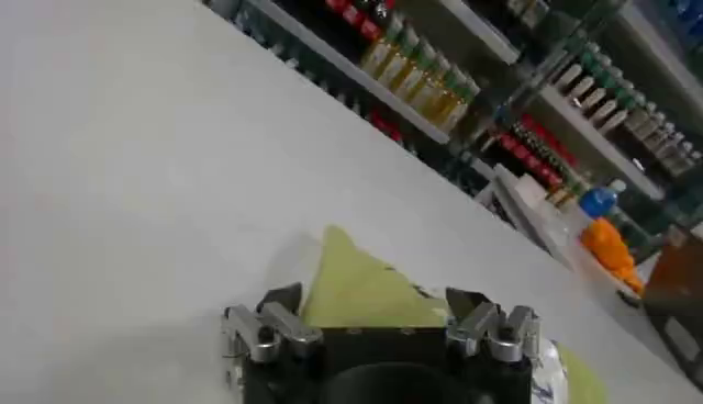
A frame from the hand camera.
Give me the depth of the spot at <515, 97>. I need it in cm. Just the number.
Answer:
119.2
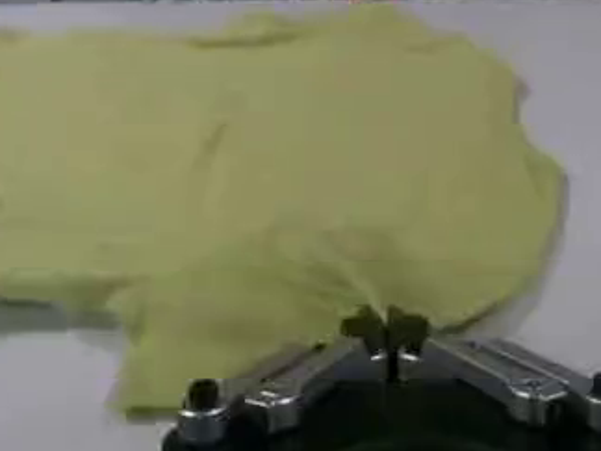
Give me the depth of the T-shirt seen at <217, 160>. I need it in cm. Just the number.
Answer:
41.5
